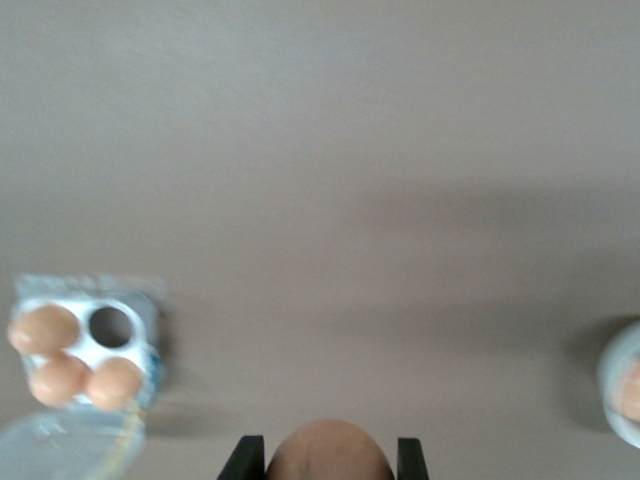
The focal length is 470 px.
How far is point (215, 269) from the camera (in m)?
0.40
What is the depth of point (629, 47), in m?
0.33
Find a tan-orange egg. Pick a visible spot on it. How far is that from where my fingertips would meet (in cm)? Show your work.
Where the fingertips would meet: at (332, 463), depth ≈ 16.4 cm
Tan-orange egg: at (114, 384), depth ≈ 38.3 cm
Ahead = object depth − fingertip depth = 38.3 − 16.4 = 21.9 cm
Right of the fingertips ≈ -19.3 cm
Down from the fingertips ≈ 1.6 cm
Total distance = √(ahead² + right² + down²) = √(21.9² + (-19.3)² + 1.6²) = 29.2 cm
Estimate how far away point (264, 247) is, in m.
0.39
